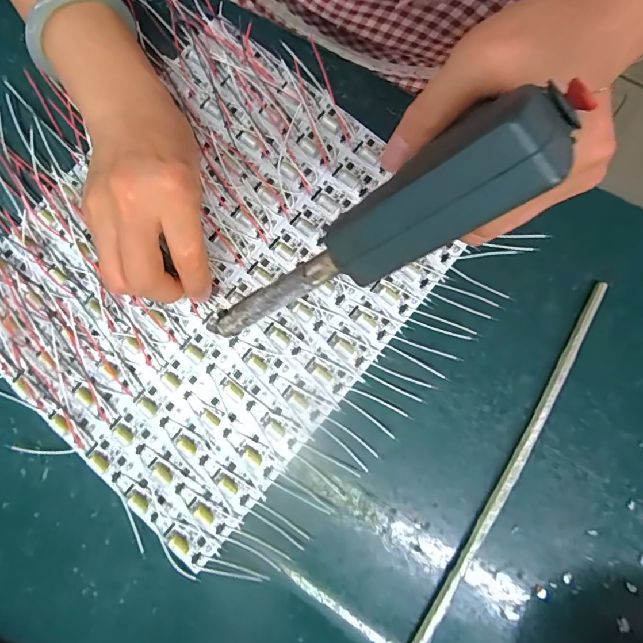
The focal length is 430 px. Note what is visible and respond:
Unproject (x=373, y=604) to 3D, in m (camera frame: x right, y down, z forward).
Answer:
(0.027, 0.165, 0.292)

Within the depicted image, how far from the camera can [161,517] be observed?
277mm

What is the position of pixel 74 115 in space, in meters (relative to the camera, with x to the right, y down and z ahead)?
(-0.177, -0.147, 0.267)

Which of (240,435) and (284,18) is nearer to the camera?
(240,435)

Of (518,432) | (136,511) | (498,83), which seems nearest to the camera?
(498,83)

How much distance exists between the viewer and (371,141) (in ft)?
0.963

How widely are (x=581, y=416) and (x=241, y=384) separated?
0.213 meters

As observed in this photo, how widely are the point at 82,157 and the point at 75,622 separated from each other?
296mm

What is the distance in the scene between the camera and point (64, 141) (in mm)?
272

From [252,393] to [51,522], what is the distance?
150 millimetres

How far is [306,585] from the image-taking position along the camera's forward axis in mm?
286

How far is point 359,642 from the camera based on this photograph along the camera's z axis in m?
0.289

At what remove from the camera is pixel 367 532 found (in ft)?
0.960

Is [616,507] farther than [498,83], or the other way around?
[616,507]

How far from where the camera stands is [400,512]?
0.294 meters

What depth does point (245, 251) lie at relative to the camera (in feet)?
0.930

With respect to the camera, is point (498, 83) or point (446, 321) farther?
point (446, 321)

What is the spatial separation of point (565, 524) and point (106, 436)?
0.948 ft

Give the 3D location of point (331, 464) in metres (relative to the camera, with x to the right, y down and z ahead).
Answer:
(0.003, 0.087, 0.289)

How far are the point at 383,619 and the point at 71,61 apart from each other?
0.387m

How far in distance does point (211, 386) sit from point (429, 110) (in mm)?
204

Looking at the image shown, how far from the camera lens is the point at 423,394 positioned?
0.295 meters

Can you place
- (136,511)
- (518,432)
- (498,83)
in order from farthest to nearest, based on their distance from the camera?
(518,432) > (136,511) > (498,83)
